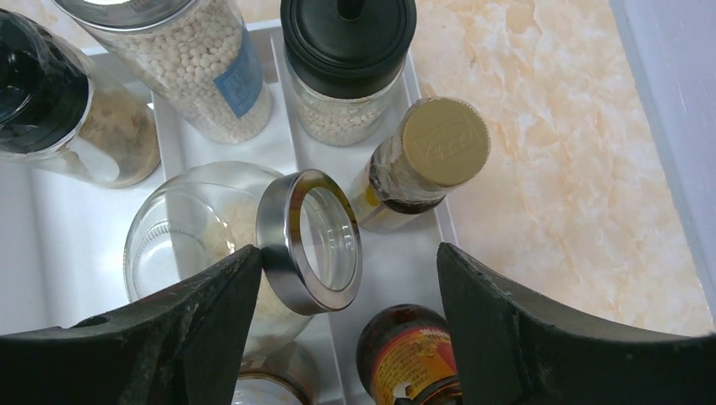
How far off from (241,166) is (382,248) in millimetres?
121

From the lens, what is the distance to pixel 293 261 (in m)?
0.142

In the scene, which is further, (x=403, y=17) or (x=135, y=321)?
(x=403, y=17)

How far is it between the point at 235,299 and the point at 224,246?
40 millimetres

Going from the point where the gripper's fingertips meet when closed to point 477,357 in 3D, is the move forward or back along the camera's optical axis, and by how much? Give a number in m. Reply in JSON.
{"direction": "back", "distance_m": 0.044}

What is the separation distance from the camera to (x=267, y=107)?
0.818 ft

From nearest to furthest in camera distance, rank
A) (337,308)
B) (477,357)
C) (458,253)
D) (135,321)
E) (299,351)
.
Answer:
(135,321) < (477,357) < (458,253) < (337,308) < (299,351)

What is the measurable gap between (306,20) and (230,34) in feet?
0.116

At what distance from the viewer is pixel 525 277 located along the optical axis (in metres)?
0.271

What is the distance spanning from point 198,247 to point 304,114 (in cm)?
11.1

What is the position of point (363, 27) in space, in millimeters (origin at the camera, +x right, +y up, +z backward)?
(2, 79, -161)

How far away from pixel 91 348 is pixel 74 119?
0.152 metres

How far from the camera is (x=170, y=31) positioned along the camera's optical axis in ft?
0.424

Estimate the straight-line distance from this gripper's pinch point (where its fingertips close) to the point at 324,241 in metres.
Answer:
0.034

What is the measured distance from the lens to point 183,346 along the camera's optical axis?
0.084 metres

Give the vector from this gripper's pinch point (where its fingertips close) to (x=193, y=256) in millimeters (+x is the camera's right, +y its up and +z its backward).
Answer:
(-66, -1, -5)

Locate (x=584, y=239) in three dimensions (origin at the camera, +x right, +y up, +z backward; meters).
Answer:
(0.174, -0.026, -0.278)

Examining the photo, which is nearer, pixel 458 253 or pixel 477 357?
pixel 477 357

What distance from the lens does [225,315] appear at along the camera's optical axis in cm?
11.2

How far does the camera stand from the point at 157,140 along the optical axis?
0.243 meters

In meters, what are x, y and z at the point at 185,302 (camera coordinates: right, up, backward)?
(-0.042, -0.024, -0.088)

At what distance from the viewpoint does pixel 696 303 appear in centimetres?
27.9

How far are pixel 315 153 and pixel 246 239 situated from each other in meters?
0.123

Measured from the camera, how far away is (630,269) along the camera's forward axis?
27.8 cm

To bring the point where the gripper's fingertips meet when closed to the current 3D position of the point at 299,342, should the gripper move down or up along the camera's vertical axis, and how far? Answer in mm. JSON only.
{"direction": "down", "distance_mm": 74}

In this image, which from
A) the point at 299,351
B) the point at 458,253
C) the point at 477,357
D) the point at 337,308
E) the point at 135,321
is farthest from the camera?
the point at 299,351
